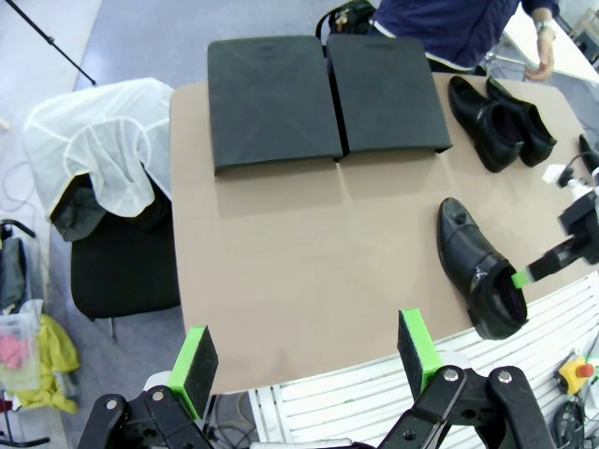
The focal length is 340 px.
farther target (the black stand at <270, 97>, point <469, 351>) ... point <469, 351>
line length point <69, 370> to the black stand at <270, 97> (m) ... 1.364
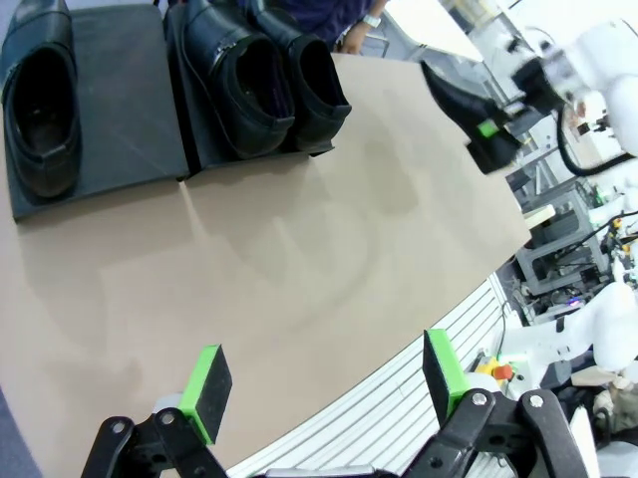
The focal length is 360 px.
farther target (the held shoe at <461, 105>, the stand at <121, 90>) ... held shoe
line length the stand at <121, 90> to point <81, 268> (m) ... 0.210
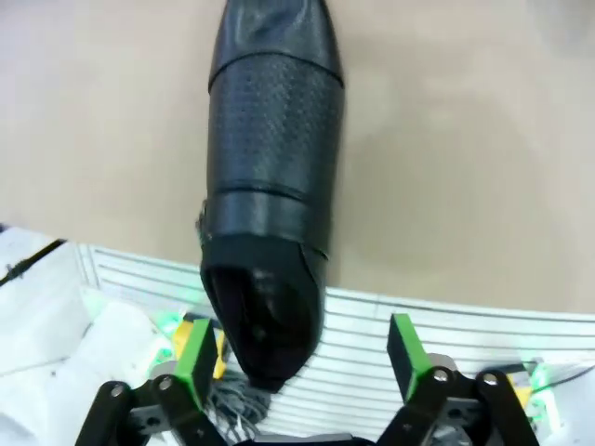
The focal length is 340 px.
farther target (point <231, 372>, the shoe at <269, 205>) ... point <231, 372>
line length the shoe at <269, 205> to point <395, 102> (m) ... 0.109
